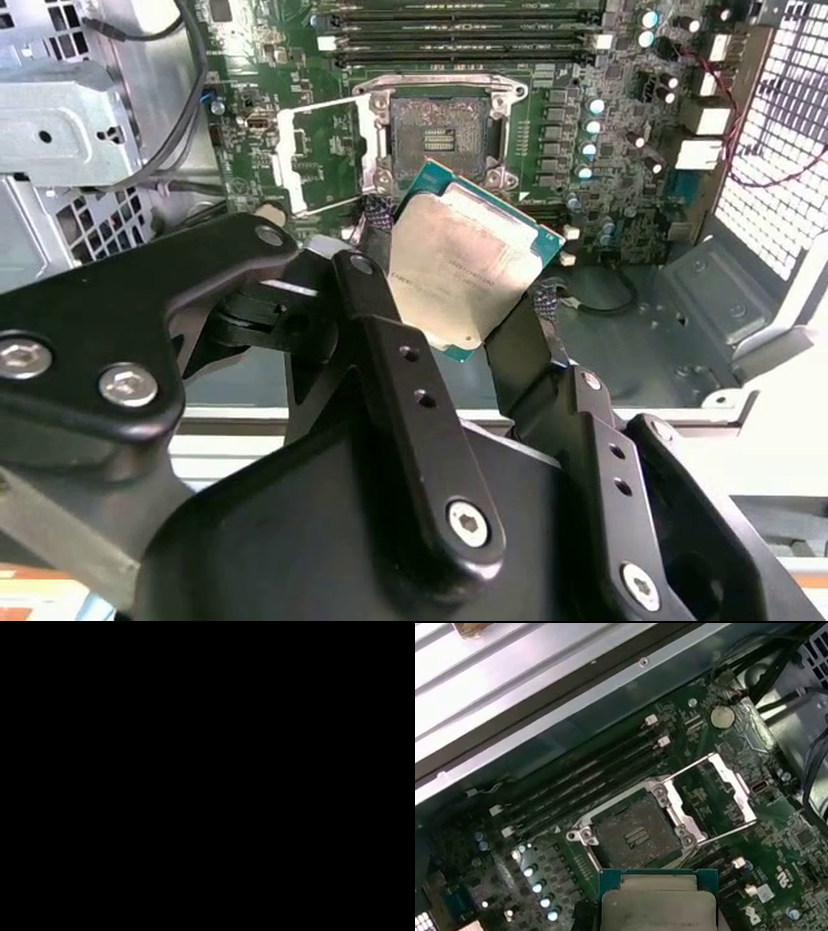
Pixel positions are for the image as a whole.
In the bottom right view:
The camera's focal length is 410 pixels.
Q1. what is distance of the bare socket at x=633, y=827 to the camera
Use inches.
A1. 13.6 inches

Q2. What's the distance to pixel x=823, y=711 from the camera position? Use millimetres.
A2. 357 millimetres

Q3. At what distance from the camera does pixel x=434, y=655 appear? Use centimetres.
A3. 38.3 centimetres

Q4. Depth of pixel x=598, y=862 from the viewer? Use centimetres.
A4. 34.8 centimetres

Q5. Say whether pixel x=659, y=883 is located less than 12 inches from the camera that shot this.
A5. Yes

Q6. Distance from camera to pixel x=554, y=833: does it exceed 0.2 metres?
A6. Yes

